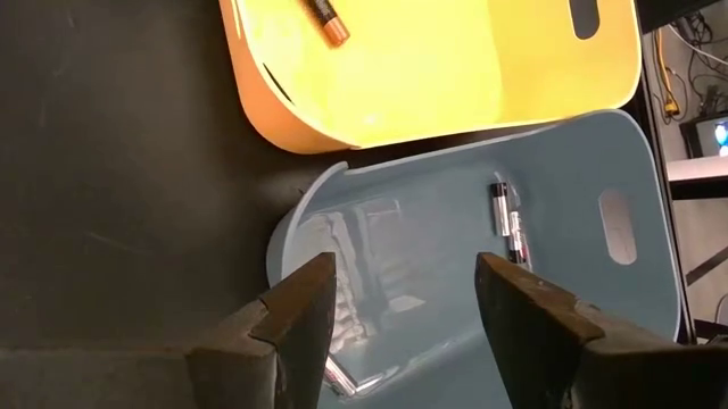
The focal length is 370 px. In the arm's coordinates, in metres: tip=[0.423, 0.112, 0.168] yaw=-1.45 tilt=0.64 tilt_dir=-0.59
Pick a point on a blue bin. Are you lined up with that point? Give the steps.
Blue bin: pixel (456, 227)
Where the gripper would land if lowered vertically: (283, 254)
Error right in the picture ≈ 0.149 m
Error up in the picture ≈ 0.022 m
Picture right, in the arm's axes = (cos(yaw), sin(yaw)) = (cos(-1.45), sin(-1.45)) = (0.121, -0.993)
Picture up, in the arm's axes = (-sin(yaw), cos(yaw)) = (0.993, 0.121)
Move = error right · picture right + error up · picture up = 0.149 · (0.121, -0.993) + 0.022 · (0.993, 0.121) = (0.040, -0.145) m
Target = tip + move = (0.423, 0.112) + (0.040, -0.145) = (0.463, -0.033) m
Length of the move = √(0.040² + (-0.145)²) = 0.150 m
Lined up (within 0.02 m)? 0.150 ≥ 0.02, so no
